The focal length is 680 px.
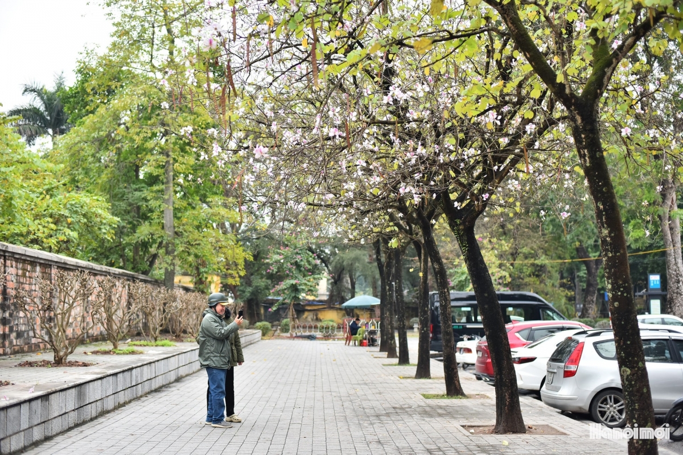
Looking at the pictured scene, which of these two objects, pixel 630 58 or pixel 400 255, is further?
pixel 400 255

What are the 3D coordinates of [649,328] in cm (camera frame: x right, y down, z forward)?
(546, 179, 1201)

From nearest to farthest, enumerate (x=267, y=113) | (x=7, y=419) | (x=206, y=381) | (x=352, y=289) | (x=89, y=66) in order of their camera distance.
(x=7, y=419), (x=267, y=113), (x=206, y=381), (x=89, y=66), (x=352, y=289)

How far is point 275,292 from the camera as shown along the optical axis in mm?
48844

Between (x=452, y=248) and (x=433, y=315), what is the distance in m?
13.2

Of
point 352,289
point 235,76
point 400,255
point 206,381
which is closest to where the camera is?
point 235,76

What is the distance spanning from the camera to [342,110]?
10648 mm

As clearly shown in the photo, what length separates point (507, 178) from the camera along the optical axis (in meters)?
15.6

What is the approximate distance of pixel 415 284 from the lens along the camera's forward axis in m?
61.0

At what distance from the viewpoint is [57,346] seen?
1205 centimetres

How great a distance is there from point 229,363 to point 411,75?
17.1 feet

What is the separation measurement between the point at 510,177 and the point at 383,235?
558cm

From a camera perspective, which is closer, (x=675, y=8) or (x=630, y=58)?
(x=675, y=8)

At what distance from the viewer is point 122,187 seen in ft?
96.0

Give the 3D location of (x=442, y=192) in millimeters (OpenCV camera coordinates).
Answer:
(1647, -571, 11031)

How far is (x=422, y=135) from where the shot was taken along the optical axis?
1057 cm

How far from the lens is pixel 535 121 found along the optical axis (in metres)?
10.7

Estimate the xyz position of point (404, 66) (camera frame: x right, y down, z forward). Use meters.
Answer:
(1.01, -2.58, 10.87)

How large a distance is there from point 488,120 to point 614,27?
3204mm

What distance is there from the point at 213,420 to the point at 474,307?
57.4 ft

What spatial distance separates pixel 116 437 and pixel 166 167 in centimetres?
1950

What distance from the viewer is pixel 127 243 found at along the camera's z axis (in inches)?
1129

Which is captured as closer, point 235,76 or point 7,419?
point 7,419
